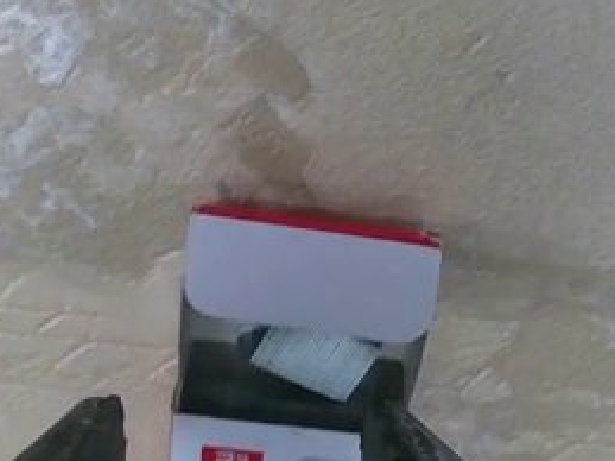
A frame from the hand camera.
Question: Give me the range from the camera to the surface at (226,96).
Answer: 149mm

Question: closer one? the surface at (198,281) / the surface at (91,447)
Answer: the surface at (91,447)

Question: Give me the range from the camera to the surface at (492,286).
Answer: 165mm

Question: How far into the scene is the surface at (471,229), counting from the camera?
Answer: 159mm

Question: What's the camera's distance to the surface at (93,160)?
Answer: 155mm

